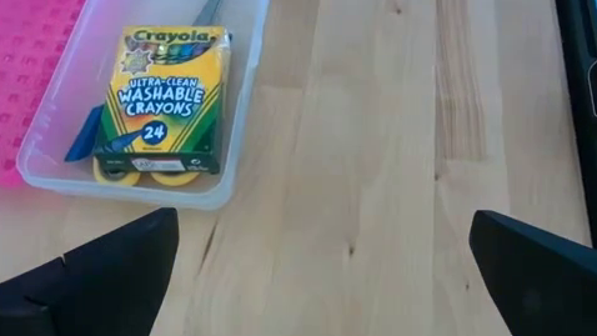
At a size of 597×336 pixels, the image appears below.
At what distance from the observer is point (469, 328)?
0.230 meters

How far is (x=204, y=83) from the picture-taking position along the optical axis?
0.825 feet

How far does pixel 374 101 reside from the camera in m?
0.294

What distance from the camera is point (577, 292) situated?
0.243 ft

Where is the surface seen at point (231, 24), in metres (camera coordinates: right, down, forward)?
(-0.053, -0.114, 0.318)

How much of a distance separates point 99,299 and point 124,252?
0.011 meters

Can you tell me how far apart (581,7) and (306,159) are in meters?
0.259

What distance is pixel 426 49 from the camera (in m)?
0.313

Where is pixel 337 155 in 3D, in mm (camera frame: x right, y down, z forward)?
(26, -8, 276)

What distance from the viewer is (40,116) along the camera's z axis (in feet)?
0.830

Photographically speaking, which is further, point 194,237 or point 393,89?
point 393,89

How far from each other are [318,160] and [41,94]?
213mm

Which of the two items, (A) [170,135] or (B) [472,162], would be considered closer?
(A) [170,135]

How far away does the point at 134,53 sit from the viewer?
0.261 meters

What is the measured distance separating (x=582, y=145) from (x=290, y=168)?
0.197m

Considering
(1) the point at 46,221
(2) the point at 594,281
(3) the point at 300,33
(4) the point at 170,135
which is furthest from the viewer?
(3) the point at 300,33

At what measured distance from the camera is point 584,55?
0.985 feet

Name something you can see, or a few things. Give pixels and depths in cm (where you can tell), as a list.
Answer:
- yellow-green crayon box (163, 99): 24.6 cm
- clear plastic box (246, 10)
